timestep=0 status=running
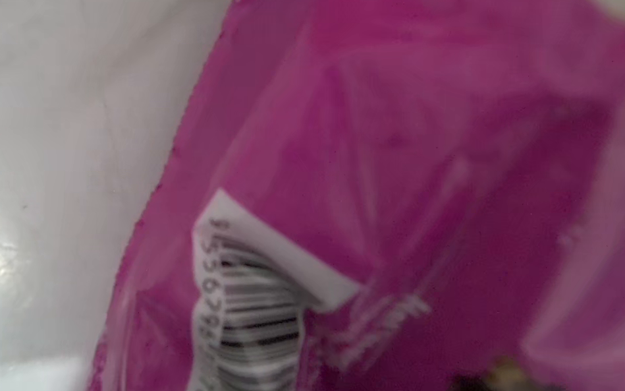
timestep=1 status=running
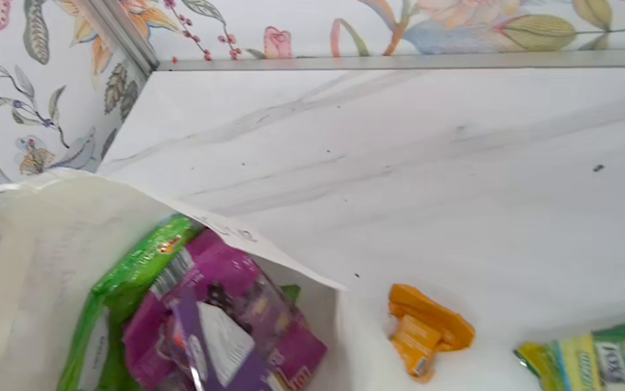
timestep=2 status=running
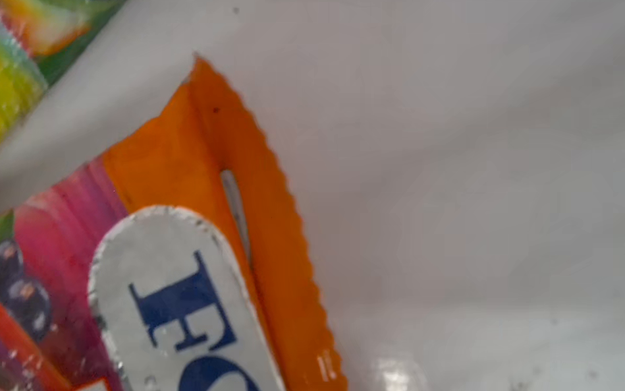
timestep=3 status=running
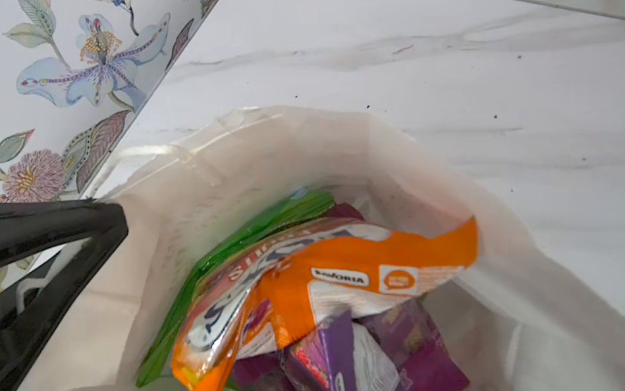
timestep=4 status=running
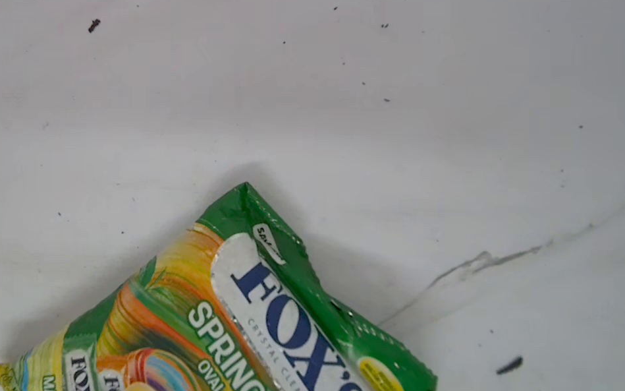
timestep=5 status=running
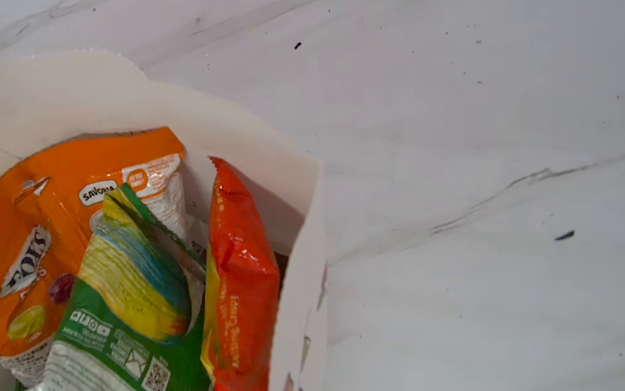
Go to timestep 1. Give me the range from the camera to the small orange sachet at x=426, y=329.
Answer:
40.9 cm.
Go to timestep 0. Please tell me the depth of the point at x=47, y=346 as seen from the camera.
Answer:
9.8 cm.
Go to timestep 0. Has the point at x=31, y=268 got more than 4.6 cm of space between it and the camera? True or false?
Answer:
True.
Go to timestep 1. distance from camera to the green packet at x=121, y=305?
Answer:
29.7 cm.
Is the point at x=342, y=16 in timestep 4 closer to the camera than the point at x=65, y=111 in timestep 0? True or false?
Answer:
False.
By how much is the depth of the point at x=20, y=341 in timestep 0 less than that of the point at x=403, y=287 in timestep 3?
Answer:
11.3 cm.
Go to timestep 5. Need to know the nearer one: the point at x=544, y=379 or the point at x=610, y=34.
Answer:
The point at x=544, y=379.
